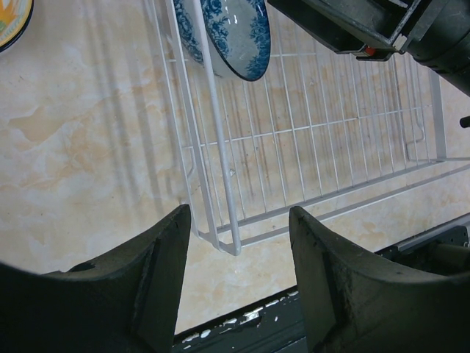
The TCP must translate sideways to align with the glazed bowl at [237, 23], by 4 millimetres to the left.
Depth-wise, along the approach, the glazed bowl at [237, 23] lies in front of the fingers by 222 millimetres.
